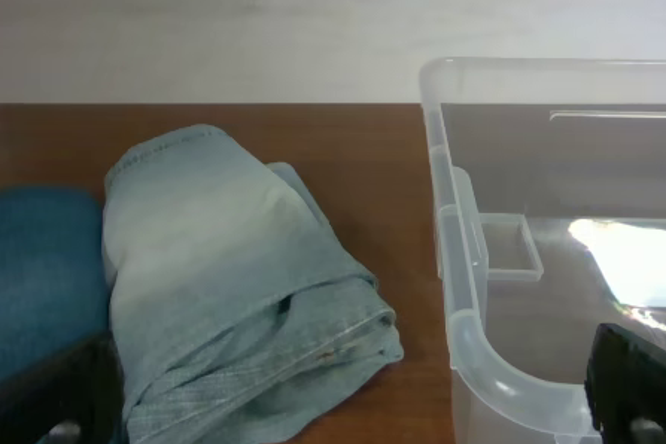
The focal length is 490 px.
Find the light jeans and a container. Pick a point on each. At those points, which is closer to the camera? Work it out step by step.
Light jeans: pixel (254, 316), depth ≈ 26.1 cm
Container: pixel (633, 173), depth ≈ 37.9 cm
Compare the depths: 26.1 < 37.9
Closer to the camera: light jeans
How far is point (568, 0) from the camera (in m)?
0.552
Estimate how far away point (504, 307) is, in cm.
32.5
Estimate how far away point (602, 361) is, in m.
0.091
